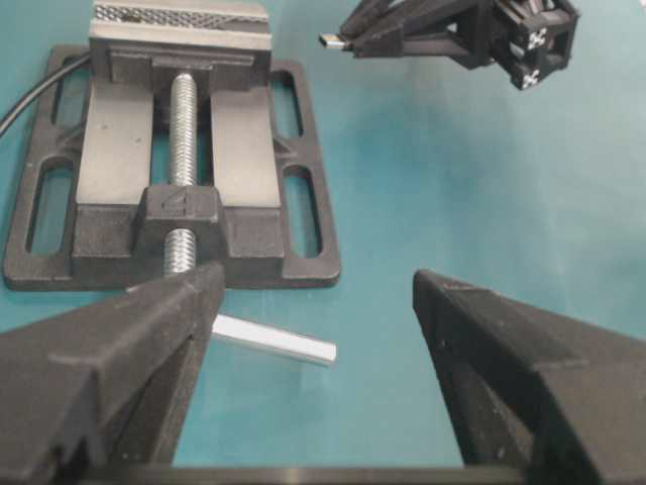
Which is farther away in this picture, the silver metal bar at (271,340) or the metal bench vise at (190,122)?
the metal bench vise
